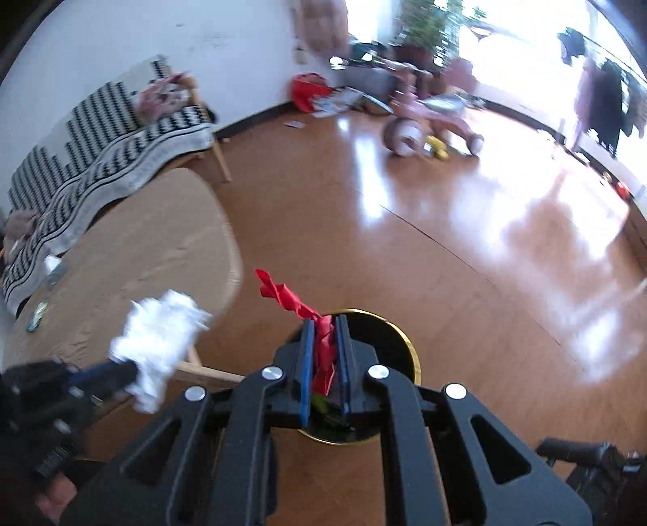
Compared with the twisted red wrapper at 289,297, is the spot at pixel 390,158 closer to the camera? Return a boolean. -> False
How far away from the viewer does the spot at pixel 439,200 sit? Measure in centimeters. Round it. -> ~100 cm.
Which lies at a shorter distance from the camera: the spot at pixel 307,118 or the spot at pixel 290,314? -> The spot at pixel 290,314.
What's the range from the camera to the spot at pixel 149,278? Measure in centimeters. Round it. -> ~31 cm.
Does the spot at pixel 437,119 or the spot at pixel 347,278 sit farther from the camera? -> The spot at pixel 437,119.
